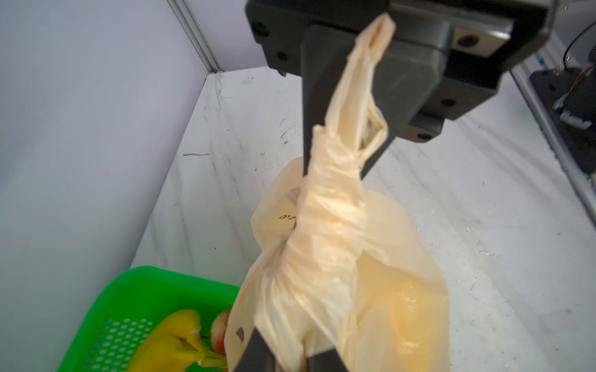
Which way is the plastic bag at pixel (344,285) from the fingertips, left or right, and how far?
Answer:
Lining my fingers up with the plastic bag at pixel (344,285) takes a sideways move of 1.7 centimetres to the right.
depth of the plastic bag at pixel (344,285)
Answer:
The estimated depth of the plastic bag at pixel (344,285) from the camera is 6.4 centimetres.
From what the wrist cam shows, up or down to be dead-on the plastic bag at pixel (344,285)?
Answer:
As shown by the wrist cam, the gripper reaches the plastic bag at pixel (344,285) in aim by moving up.
